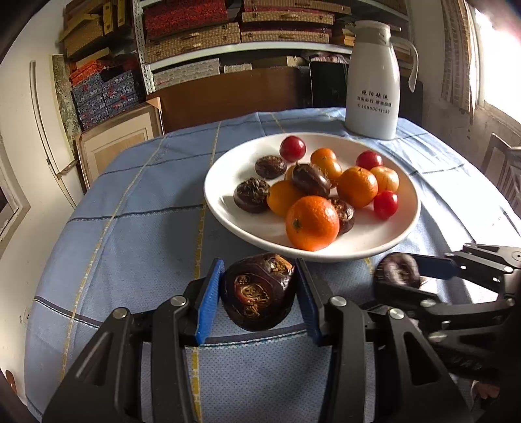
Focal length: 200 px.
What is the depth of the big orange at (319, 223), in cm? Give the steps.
True size ≈ 4.1 cm
Endpoints: (285, 223), (339, 223)
Apparent size = 339 - 285 = 54 px
Depth = focal length · true size / apparent size = 200 · 4.1 / 54 = 15.2 cm
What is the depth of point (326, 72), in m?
0.86
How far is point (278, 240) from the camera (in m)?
0.18
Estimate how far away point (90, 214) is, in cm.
25.7
